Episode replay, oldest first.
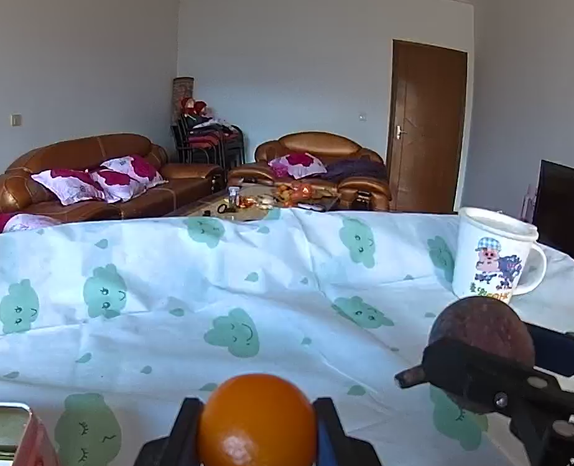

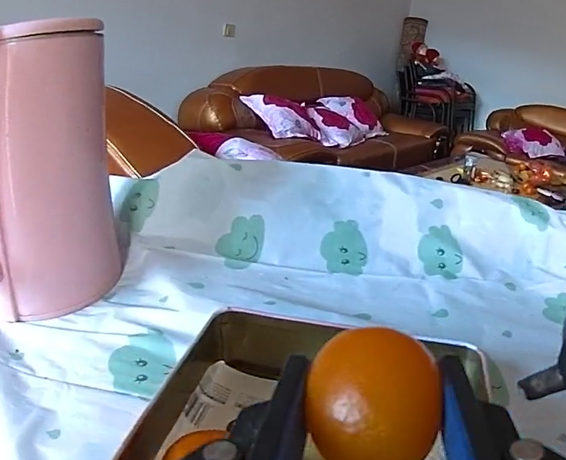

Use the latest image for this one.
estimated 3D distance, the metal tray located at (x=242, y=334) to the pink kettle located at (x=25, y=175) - 0.6 feet
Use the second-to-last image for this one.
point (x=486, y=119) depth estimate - 11.6 feet
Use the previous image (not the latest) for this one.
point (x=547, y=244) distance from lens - 5.6 feet
